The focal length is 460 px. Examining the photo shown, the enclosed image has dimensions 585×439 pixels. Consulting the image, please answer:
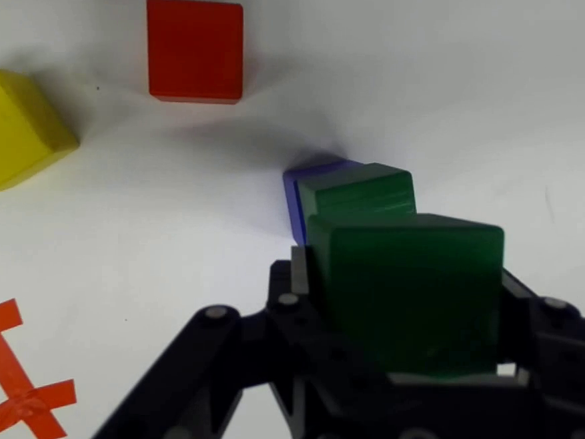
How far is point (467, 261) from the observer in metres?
0.133

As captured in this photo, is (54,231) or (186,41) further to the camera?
(54,231)

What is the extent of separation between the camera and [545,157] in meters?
0.347

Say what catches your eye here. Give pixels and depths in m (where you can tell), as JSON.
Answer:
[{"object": "green block", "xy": [413, 297], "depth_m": 0.132}, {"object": "blue block", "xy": [293, 200]}]

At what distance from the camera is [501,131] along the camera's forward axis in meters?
0.336

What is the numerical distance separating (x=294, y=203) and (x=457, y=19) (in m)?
0.174

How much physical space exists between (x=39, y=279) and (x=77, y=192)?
6.4 centimetres

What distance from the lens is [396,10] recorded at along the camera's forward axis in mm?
305

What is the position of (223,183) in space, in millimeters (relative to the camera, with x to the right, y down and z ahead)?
(-47, -25, 309)

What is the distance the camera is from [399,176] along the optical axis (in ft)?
0.721

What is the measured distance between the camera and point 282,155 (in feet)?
1.023

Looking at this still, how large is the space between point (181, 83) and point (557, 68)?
27.1cm

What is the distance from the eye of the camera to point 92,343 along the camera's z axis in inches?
12.42

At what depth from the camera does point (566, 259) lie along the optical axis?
1.212ft

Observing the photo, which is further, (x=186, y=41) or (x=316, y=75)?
(x=316, y=75)

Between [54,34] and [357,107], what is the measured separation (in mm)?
195

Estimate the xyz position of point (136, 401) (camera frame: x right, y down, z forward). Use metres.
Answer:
(-0.030, 0.035, 0.087)

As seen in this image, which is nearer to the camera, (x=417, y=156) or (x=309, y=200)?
(x=309, y=200)
